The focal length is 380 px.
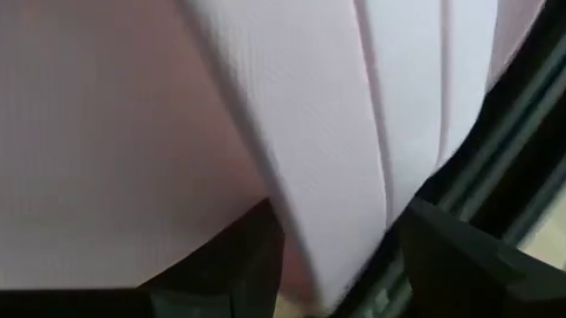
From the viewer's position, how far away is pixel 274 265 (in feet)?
0.293

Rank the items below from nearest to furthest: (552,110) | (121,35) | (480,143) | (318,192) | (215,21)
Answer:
(215,21) → (318,192) → (121,35) → (480,143) → (552,110)

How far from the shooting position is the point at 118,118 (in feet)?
0.341

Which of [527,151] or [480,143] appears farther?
[527,151]

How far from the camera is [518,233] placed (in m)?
0.174

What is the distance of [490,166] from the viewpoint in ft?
0.485

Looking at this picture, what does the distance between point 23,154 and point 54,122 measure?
0.036ft

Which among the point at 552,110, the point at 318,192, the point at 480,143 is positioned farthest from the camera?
the point at 552,110

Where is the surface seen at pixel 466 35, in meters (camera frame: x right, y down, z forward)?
(0.042, -0.028, 0.082)

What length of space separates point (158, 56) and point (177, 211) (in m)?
0.047

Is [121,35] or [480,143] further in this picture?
[480,143]

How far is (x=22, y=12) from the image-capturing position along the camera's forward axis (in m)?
0.088

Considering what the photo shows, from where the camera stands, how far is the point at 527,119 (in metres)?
0.145

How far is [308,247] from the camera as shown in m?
0.083

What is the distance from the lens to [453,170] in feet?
0.479

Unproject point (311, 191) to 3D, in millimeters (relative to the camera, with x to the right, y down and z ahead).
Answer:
(6, 6, 75)

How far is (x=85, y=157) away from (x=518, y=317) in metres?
0.104

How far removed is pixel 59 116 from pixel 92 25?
2.5cm

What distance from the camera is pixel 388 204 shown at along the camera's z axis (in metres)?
0.093

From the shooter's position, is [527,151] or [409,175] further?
[527,151]

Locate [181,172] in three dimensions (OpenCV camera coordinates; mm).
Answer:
(-30, 4, 115)

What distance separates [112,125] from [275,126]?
0.060m
